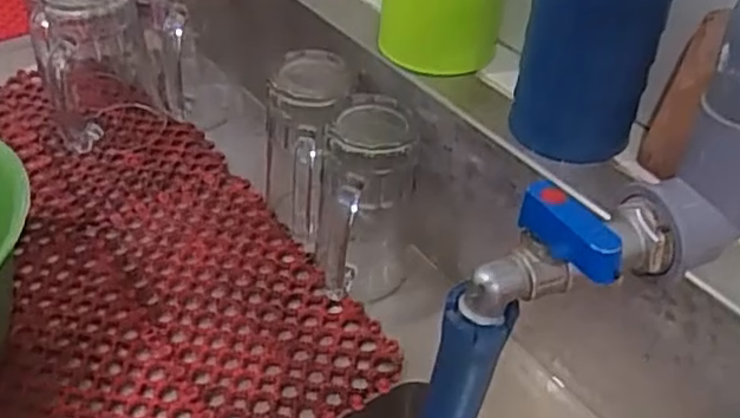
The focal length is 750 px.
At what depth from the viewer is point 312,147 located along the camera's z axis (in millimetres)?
577

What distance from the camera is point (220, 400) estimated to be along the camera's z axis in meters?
0.529

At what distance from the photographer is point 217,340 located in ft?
1.868

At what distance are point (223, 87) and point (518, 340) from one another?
0.451 metres

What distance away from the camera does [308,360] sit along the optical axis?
555mm

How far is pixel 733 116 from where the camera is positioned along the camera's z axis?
0.220 meters

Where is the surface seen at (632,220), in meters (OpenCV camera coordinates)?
(0.084, 0.004, 0.240)

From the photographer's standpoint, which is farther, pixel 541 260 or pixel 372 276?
pixel 372 276

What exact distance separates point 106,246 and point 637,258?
51.3 cm

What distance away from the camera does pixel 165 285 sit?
0.612 meters

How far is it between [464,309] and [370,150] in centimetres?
31.0

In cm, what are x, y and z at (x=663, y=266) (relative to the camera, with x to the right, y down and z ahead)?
(9.3, 1.8, 23.8)

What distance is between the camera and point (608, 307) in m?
0.469

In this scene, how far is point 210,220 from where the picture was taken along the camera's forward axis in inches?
26.36

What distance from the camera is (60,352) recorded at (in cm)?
56.6

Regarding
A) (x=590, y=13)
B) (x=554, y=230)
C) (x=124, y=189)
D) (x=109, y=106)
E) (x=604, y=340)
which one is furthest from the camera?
(x=109, y=106)

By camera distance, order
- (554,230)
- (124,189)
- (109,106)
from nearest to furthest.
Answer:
1. (554,230)
2. (124,189)
3. (109,106)

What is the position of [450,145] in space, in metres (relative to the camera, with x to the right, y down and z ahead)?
(0.058, -0.045, 0.538)

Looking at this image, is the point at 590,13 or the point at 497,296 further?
the point at 590,13

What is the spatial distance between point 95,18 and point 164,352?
1.043 ft

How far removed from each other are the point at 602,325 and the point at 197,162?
0.419m

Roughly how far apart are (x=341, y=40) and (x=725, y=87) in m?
0.419

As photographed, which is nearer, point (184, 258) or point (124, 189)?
point (184, 258)
